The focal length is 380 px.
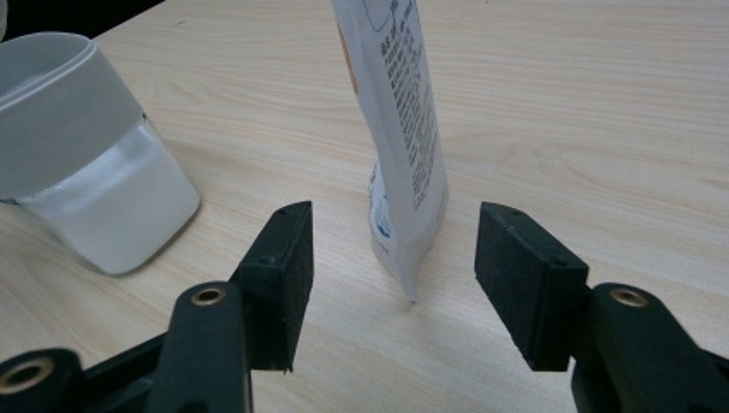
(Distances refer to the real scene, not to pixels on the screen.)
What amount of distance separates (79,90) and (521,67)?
28.2 centimetres

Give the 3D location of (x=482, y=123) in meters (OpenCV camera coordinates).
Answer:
(0.079, -0.056, 0.250)

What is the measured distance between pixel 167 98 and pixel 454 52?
0.264m

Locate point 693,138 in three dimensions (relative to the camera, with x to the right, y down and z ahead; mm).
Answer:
(189, -39, 212)

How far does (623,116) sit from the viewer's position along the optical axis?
0.767 ft

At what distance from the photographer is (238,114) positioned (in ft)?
1.008

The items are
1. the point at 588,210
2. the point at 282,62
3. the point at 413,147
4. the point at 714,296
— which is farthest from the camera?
the point at 282,62

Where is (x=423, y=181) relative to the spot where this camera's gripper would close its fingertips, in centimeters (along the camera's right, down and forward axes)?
(1.3, -1.5, 2.4)

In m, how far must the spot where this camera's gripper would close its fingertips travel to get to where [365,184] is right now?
0.117

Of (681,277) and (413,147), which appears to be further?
(681,277)

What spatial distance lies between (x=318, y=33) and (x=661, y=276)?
0.359 m

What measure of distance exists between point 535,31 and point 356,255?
0.881 ft

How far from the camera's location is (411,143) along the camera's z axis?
0.392 feet

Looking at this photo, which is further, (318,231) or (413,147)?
(318,231)

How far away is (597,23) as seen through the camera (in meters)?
0.316

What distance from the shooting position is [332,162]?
24.6cm

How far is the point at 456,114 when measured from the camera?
0.261 m

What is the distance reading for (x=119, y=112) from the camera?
0.173m

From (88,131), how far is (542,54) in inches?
12.14

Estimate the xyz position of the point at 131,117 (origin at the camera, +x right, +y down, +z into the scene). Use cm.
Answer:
(-11.3, -4.3, 18.0)

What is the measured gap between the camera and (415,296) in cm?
17.0

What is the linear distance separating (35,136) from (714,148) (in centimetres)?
32.9

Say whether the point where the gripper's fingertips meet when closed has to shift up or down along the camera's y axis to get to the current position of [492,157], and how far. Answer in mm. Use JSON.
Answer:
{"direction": "up", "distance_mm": 36}

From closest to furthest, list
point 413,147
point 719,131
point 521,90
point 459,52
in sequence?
point 413,147 < point 719,131 < point 521,90 < point 459,52

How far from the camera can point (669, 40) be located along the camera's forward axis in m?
0.283

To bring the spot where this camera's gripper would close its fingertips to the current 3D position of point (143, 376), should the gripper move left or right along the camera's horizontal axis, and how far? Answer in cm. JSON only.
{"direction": "left", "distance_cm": 4.7}

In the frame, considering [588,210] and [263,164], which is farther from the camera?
[263,164]
